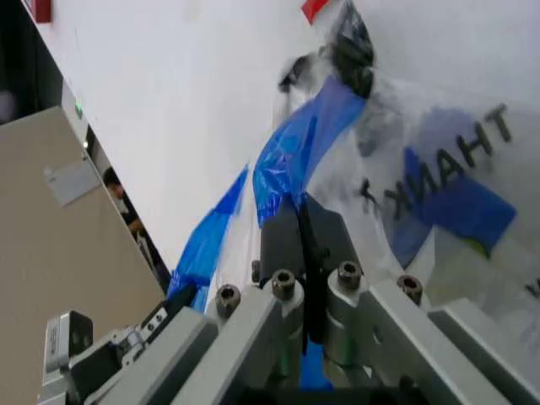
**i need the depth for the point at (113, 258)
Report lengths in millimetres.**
1997

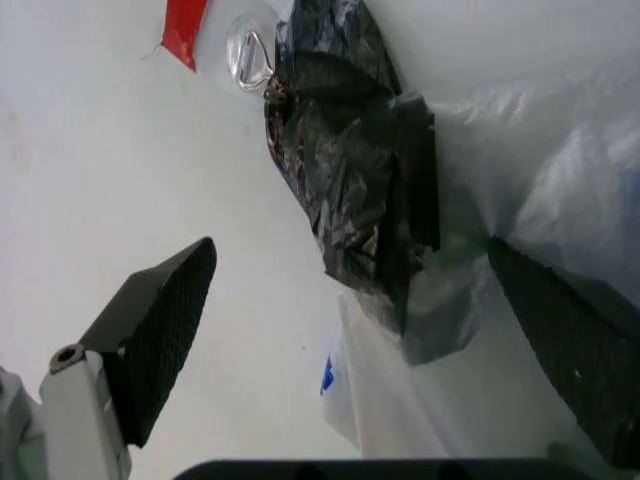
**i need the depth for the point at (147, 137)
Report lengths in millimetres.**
227

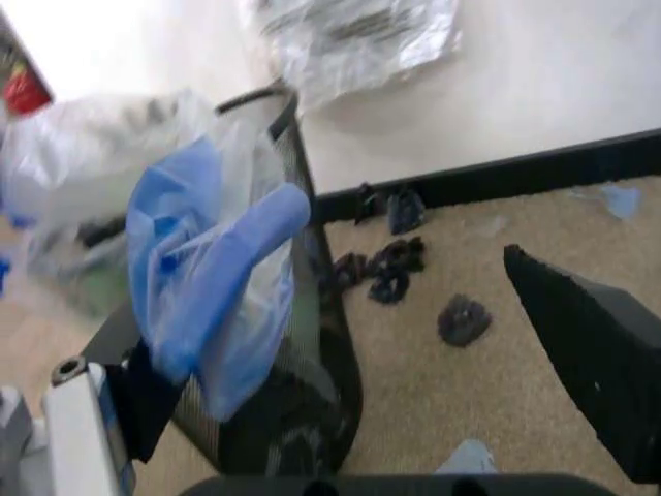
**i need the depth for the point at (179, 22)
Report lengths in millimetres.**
596

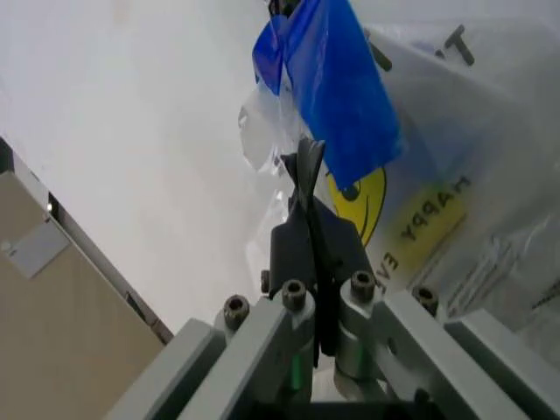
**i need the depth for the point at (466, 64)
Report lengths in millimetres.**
279

